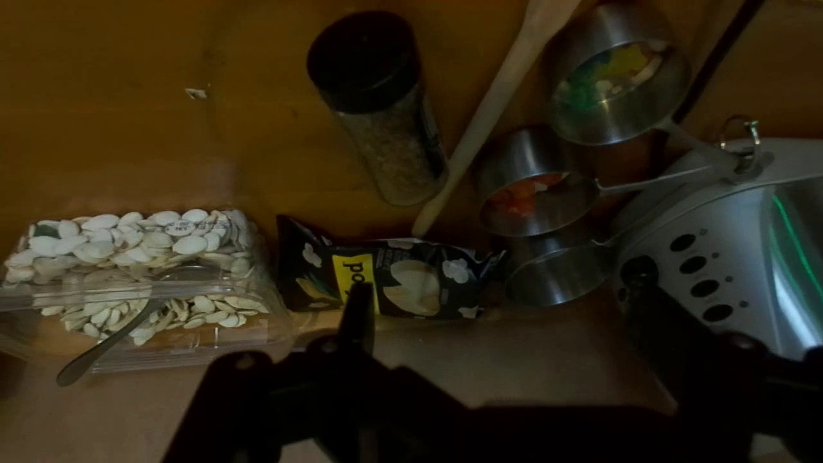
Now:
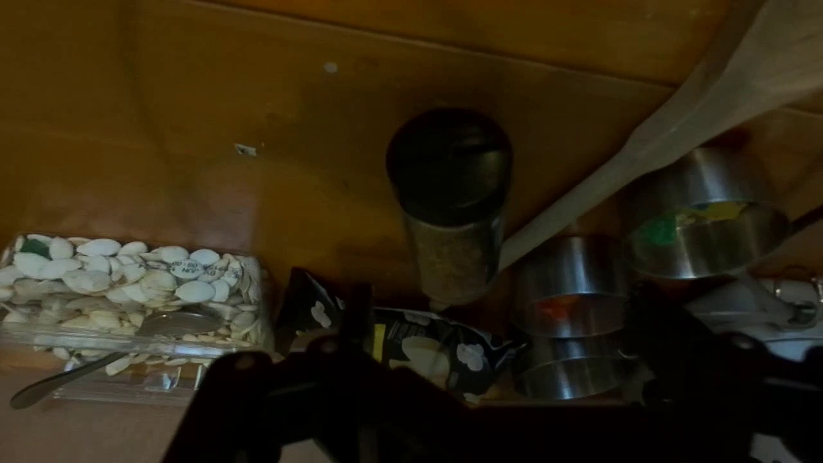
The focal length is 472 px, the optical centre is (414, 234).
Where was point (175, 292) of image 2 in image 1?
[172, 248]
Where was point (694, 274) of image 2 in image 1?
[623, 136]
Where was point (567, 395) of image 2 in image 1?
[558, 299]
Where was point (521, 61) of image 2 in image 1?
out of view
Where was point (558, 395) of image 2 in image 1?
[549, 301]
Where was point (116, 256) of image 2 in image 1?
[116, 227]
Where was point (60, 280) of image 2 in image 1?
[71, 254]
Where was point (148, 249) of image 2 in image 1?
[143, 217]
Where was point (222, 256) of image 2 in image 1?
[210, 213]
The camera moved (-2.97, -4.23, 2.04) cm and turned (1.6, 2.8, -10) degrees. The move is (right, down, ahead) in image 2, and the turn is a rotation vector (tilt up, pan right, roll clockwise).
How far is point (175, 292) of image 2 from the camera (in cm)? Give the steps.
In image 1: (172, 248)
Lens distortion: small
Corrected for the turn = (172, 248) rotated by (-1.6, -2.8, 10) degrees = (142, 216)
Shift in y = 216 - 292 = -76 px
Pixels from centre = 216 - 234 = -18 px
Depth = (focal length · move down - pixels from centre · move ahead) / shift = (472 · (-4.23) - (-18) · 2.04) / (-76) = (-1996.56 - (-36.72)) / (-76) = -1959.84 / (-76) = 25.8 cm
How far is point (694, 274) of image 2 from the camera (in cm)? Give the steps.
In image 1: (623, 136)
Lens distortion: small
Corrected for the turn = (623, 136) rotated by (-1.6, -2.8, 10) degrees = (607, 186)
Shift in y = 186 - 274 = -88 px
Pixels from centre = 186 - 234 = -48 px
Depth = (focal length · move down - pixels from centre · move ahead) / shift = (472 · (-4.23) - (-48) · 2.04) / (-88) = (-1996.56 - (-97.92)) / (-88) = -1898.64 / (-88) = 21.6 cm
